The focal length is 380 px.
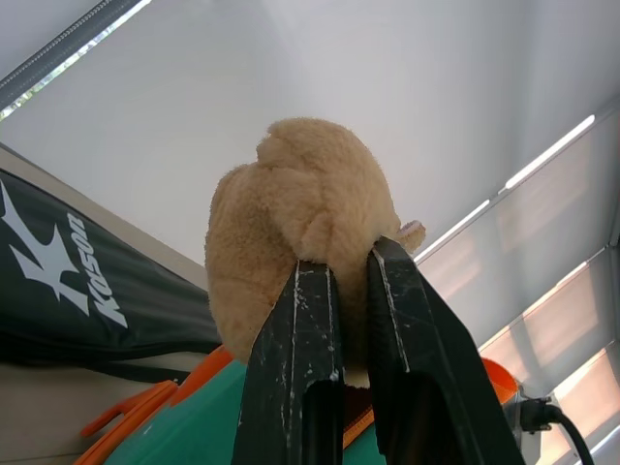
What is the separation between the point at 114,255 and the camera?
0.49m

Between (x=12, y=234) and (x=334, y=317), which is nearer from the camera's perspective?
(x=334, y=317)

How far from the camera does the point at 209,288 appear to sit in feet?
0.38

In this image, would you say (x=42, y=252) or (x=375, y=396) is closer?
(x=375, y=396)

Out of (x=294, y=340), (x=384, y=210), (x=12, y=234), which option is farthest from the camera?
(x=12, y=234)

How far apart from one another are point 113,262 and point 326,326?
0.48 meters

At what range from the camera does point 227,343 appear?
11.2 centimetres

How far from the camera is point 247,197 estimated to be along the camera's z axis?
0.10 metres

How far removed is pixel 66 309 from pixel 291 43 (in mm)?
712

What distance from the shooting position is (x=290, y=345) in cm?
6.3

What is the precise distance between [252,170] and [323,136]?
0.02m

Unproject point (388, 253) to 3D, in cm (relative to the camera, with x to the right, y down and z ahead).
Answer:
(1.7, 0.4, 8.3)

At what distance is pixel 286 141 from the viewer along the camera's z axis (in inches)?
3.99

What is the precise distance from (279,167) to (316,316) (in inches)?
1.86

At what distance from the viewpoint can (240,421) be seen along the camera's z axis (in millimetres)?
56

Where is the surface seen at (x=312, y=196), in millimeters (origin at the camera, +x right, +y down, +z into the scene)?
(1, -9, 91)

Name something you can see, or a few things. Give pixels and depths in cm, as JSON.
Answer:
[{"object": "plush", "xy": [300, 203], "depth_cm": 9.2}]

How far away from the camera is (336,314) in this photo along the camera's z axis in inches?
2.69
